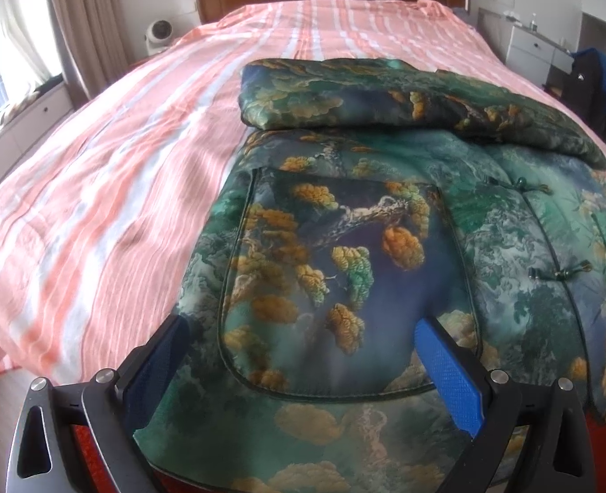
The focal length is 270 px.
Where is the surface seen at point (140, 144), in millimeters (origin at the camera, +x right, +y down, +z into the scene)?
(-215, -134, 299)

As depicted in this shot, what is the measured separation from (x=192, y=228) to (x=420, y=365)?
0.596 ft

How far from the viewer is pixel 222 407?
0.108 metres

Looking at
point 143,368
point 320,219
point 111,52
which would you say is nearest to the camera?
point 143,368

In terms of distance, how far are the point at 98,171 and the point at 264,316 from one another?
30.5cm

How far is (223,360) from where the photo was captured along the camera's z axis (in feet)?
0.390

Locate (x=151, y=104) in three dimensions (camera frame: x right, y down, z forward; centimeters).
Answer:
(-27.3, -25.5, 39.3)

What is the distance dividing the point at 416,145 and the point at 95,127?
0.523 m

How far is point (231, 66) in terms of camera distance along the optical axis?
0.508 metres

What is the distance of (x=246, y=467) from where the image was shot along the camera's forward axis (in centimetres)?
9.0

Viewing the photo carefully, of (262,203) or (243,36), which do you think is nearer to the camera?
(262,203)

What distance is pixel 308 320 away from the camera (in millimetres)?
134

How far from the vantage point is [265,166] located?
0.194 meters

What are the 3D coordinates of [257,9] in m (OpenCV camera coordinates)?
(-0.286, -1.487, 1.236)

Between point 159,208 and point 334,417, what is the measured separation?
0.211 meters

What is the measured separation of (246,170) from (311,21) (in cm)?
137.2

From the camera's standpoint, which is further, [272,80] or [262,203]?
[272,80]

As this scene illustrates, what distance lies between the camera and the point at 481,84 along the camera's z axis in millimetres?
259

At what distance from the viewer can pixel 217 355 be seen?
0.393 feet

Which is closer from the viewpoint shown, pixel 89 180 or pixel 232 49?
pixel 89 180

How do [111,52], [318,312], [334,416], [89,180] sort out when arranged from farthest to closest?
1. [111,52]
2. [89,180]
3. [318,312]
4. [334,416]

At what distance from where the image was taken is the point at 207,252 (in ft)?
0.496

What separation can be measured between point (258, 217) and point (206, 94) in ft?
1.184
